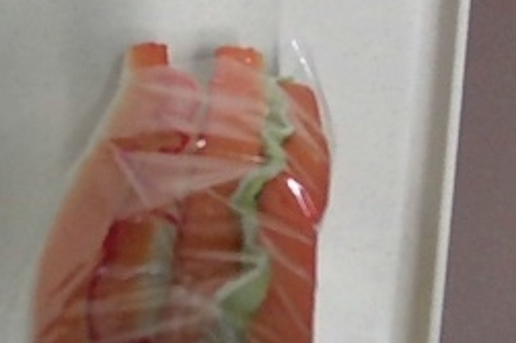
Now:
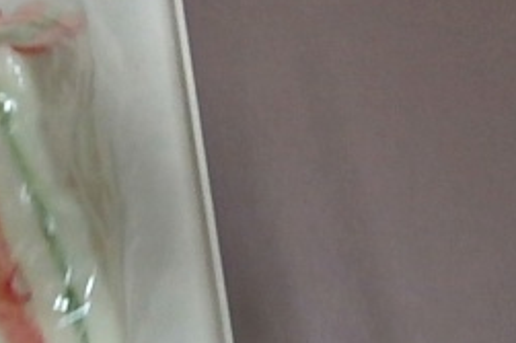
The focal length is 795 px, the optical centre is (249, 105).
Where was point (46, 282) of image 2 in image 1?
moved
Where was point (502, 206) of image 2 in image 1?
out of view
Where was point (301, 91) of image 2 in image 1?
out of view
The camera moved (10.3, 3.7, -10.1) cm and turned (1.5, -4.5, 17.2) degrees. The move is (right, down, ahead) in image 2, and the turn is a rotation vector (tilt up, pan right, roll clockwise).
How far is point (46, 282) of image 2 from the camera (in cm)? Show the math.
In image 1: it moved, so can't triangulate
Depth by eye ≈ 24.8 cm
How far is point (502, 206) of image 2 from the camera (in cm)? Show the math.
In image 1: out of view, so can't triangulate
Depth by eye ≈ 32.4 cm
